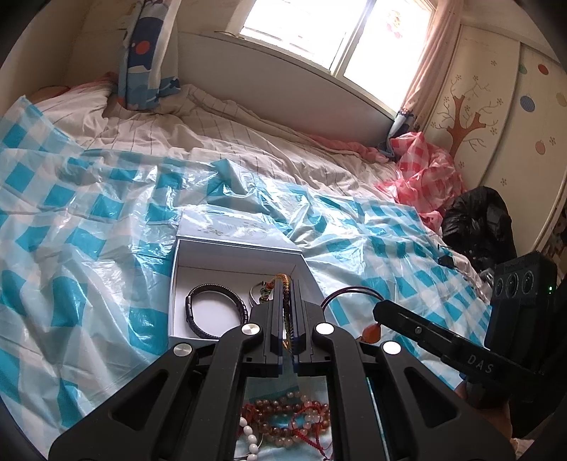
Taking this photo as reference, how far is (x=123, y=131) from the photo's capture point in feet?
1.536

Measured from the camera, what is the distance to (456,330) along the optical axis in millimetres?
301

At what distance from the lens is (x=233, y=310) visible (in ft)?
0.803

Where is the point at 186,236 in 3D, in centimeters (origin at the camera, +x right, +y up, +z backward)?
(-12.0, -0.7, -25.9)

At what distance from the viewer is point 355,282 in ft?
1.115

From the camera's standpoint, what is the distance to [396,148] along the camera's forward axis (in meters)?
1.147

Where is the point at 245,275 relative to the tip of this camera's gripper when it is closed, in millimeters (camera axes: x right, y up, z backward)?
(-52, -29, -176)

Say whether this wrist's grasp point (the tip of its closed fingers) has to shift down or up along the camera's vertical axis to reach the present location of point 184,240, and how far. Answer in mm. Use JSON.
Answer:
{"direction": "up", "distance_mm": 23}

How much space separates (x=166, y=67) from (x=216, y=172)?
61.6cm

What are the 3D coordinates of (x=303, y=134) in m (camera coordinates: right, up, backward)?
(0.112, 0.488, -1.035)

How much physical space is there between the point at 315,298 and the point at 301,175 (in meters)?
0.540

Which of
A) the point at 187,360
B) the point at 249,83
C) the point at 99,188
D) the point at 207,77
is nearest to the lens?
the point at 187,360

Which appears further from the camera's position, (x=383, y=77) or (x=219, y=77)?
(x=383, y=77)

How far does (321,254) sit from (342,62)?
125.6 centimetres

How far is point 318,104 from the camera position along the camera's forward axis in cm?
101.6

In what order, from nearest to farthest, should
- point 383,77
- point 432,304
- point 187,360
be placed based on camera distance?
point 187,360, point 432,304, point 383,77

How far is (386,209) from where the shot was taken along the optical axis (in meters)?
0.747

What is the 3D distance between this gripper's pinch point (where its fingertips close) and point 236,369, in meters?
0.074

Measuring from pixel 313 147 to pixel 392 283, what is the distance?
865 millimetres

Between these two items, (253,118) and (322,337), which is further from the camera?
(253,118)

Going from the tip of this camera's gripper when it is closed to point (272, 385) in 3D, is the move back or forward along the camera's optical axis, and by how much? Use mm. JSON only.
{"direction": "forward", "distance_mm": 55}

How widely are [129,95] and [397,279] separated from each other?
983 millimetres

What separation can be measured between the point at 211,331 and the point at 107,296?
0.120 m

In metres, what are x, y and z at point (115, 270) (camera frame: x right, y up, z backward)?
(-0.202, -0.048, -0.207)

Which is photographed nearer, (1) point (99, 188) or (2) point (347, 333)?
(2) point (347, 333)

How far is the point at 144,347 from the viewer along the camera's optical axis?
15.6 centimetres

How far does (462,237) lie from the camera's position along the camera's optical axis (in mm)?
713
